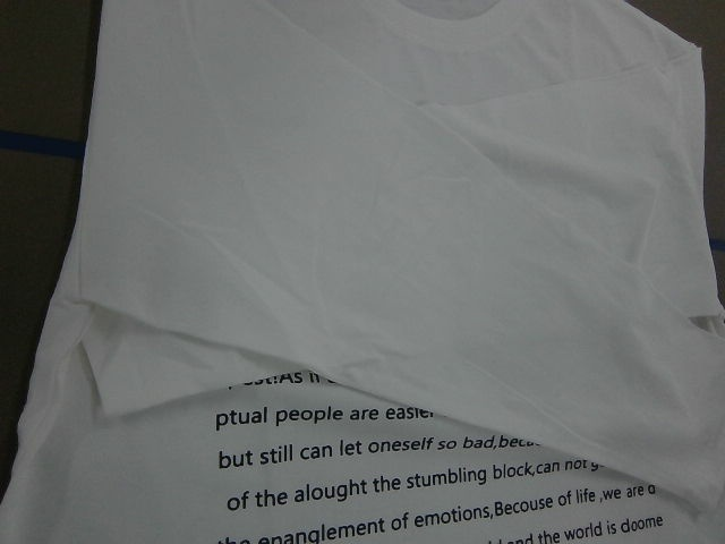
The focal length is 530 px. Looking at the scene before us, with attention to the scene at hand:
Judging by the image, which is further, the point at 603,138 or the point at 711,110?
the point at 711,110

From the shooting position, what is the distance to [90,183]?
0.286 meters

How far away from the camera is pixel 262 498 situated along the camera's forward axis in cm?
29.0

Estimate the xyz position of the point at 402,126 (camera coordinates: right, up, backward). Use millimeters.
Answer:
(27, 102, -361)

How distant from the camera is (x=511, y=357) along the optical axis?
35.8cm

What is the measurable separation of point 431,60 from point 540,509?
31.9 centimetres

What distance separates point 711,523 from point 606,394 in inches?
5.39

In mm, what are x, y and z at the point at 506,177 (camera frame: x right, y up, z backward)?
(105, 71, -383)

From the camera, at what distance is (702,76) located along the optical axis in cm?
48.6

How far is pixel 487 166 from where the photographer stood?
379mm

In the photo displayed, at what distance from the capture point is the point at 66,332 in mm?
260

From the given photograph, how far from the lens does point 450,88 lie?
0.383 meters

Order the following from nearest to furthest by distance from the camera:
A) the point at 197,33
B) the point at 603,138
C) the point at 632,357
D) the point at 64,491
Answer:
the point at 64,491, the point at 197,33, the point at 632,357, the point at 603,138

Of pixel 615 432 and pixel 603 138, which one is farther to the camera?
pixel 603 138

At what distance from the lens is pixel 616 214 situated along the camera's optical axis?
1.355ft

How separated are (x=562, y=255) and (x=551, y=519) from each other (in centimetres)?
18.2

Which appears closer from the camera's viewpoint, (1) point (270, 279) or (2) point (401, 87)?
(1) point (270, 279)

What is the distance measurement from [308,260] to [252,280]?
3.7cm

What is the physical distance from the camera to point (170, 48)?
0.316m

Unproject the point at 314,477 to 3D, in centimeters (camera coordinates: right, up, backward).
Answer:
(-2.8, -11.6, -30.2)

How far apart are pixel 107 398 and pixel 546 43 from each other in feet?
1.326

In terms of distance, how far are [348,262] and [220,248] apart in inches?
3.06

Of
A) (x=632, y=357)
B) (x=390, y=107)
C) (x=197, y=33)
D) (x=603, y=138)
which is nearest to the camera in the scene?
(x=197, y=33)
